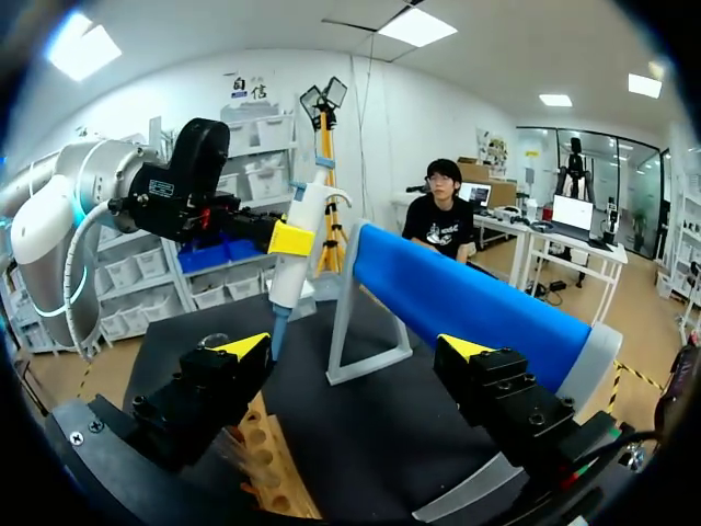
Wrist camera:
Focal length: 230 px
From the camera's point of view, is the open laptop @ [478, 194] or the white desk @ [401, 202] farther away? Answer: The white desk.
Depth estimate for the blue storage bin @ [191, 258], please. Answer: Approx. 143.0 centimetres.
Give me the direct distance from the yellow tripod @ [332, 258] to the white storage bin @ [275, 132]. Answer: Approx. 114.3 centimetres.
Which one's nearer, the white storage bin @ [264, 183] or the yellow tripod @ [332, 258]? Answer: The white storage bin.
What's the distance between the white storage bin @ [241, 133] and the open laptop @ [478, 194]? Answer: Approx. 203.8 centimetres.
